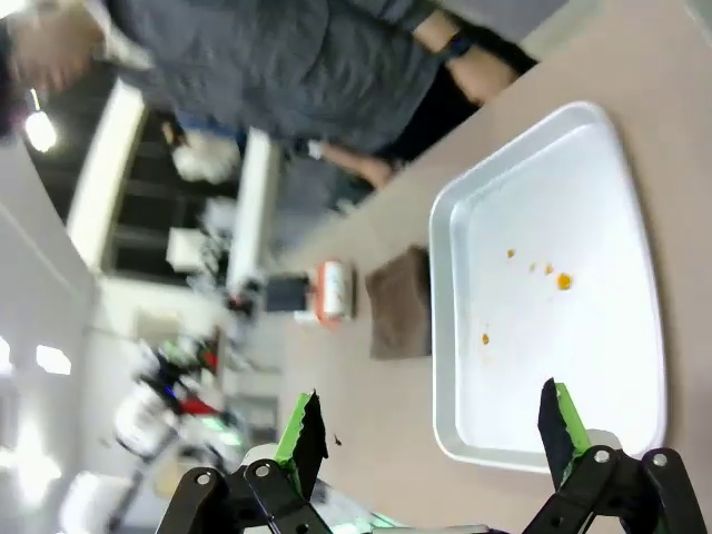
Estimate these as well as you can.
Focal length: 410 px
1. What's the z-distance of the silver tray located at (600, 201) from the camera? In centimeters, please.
33.5 cm.
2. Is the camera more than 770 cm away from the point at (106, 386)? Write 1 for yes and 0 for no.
0
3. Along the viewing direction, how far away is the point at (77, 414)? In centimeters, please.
454.0 cm.
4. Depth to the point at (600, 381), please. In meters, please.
0.313 m.
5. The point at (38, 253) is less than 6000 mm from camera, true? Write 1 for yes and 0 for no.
1
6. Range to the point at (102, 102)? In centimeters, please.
534.3 cm.
